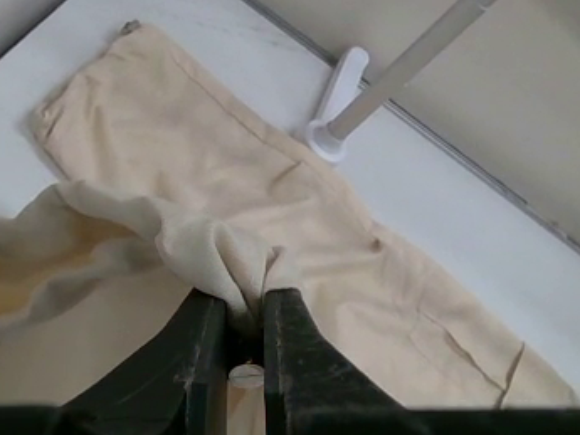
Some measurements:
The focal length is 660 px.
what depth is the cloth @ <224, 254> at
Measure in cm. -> 13.2
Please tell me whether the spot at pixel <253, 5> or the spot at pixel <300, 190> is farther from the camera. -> spot at pixel <253, 5>
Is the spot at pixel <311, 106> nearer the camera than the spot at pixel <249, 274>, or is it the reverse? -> spot at pixel <249, 274>
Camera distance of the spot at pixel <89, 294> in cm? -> 16.5
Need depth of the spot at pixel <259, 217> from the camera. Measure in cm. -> 63.8
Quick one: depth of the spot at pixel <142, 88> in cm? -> 65.4
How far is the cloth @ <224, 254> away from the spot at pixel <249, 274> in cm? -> 0.7
